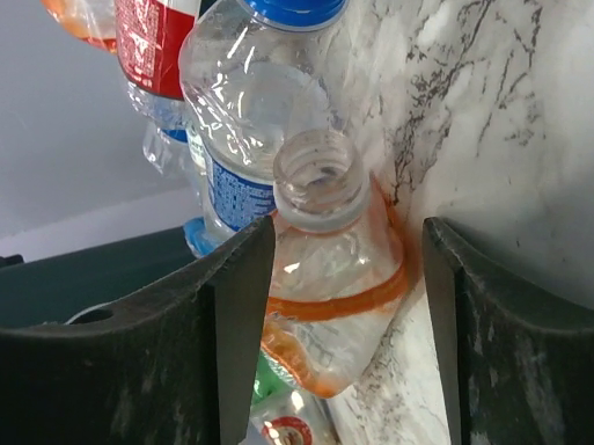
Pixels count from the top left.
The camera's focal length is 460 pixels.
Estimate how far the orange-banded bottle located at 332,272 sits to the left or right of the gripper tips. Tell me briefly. 0.5 centimetres to the left, roughly.
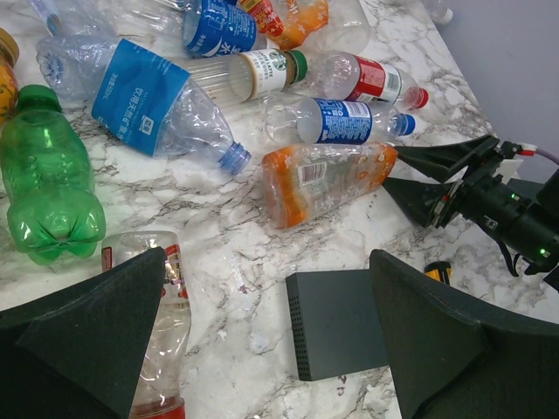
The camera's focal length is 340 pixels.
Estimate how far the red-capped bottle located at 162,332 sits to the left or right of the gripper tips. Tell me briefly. 8.3 centimetres to the left, roughly.
